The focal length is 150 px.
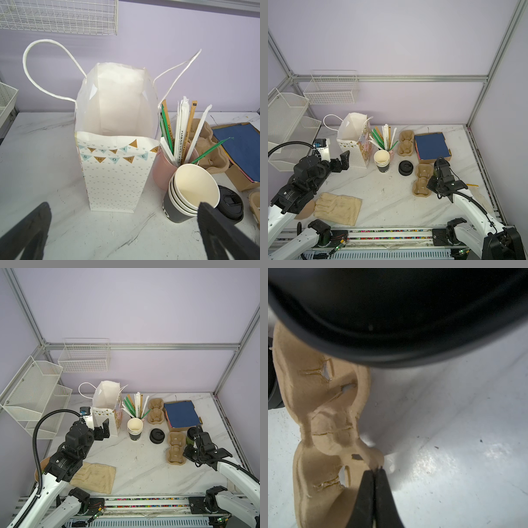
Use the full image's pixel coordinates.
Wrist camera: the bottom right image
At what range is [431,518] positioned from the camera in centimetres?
14.9

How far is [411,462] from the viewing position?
147mm

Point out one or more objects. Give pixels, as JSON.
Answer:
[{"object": "brown two-cup carrier", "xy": [325, 402]}]

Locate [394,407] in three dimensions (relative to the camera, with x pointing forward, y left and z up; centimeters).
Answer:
(14.5, 0.5, -0.8)

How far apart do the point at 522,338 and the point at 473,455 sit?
3.46 inches

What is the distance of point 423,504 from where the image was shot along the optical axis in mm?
149

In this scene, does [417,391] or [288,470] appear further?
[288,470]

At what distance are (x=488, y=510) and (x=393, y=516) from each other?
0.374ft

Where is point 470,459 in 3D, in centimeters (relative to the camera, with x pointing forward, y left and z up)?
(13.5, -5.8, -4.8)

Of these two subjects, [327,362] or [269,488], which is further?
[269,488]

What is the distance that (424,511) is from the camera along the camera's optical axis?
15.0 cm

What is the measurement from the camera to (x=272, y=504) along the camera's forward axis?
0.21m

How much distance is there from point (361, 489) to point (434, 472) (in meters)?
0.09

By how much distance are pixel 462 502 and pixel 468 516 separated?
0.01 metres

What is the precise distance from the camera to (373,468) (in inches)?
3.59

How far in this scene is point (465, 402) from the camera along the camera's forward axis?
130 mm

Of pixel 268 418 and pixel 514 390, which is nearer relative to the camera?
pixel 514 390

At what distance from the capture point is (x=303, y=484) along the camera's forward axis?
0.314 ft
